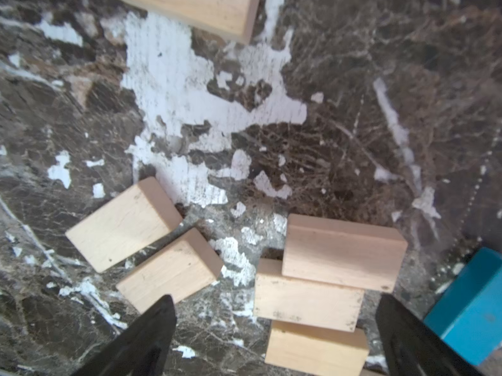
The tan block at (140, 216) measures 2.9 centimeters across.
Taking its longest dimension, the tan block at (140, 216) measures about 6.1 centimeters.
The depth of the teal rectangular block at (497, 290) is 10.7 centimeters.
